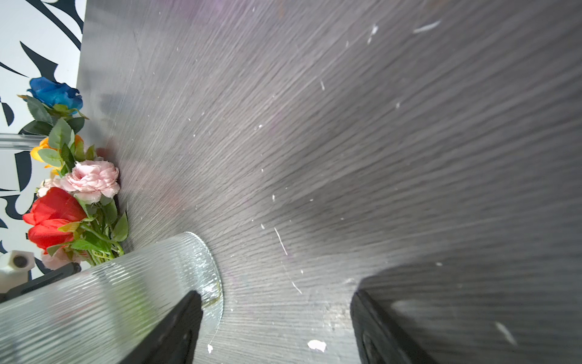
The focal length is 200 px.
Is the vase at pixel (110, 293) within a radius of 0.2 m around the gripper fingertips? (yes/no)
Yes
